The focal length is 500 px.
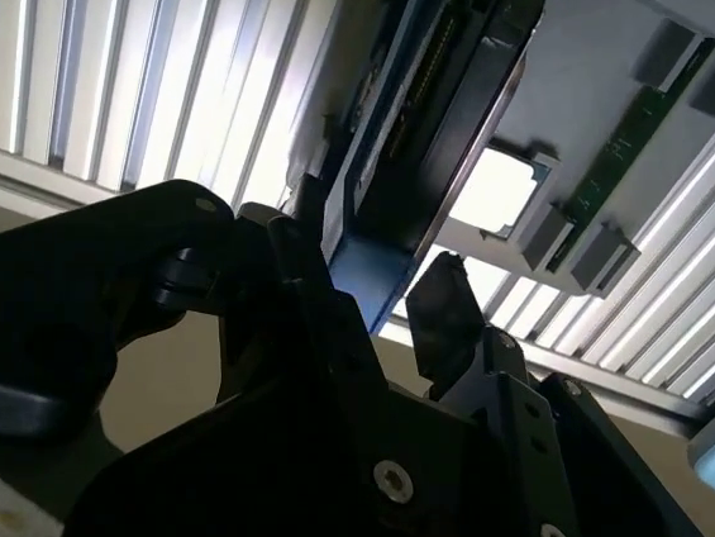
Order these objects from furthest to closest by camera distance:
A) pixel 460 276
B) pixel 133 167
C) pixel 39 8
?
pixel 133 167 > pixel 39 8 > pixel 460 276

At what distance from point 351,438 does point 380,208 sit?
0.07 meters

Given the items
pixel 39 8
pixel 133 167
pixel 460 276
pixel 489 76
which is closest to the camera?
pixel 489 76

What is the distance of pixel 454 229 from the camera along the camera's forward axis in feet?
0.95

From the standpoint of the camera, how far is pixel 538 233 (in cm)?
28.6

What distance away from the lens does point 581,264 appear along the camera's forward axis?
11.70 inches

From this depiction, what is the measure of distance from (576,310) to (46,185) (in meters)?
0.34

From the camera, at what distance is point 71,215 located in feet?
0.28

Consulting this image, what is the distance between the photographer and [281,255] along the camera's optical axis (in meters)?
0.11

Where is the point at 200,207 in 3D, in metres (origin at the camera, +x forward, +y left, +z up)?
(0.105, 0.033, 0.013)

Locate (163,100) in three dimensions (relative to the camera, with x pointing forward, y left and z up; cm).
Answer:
(26.1, 10.2, 8.8)

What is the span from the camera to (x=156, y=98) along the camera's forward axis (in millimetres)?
260

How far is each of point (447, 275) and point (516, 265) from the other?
6.85 inches

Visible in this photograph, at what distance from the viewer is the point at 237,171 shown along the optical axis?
0.28m

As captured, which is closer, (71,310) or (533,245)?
(71,310)

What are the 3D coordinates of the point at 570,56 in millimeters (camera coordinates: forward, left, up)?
(242, -104, 104)

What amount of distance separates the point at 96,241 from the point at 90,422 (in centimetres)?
3.2

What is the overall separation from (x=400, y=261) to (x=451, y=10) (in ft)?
0.20

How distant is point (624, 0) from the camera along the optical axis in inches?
8.99

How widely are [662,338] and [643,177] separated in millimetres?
134

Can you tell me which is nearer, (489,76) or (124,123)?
(489,76)

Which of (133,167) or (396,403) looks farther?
(133,167)

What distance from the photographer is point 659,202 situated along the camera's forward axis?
0.28 m
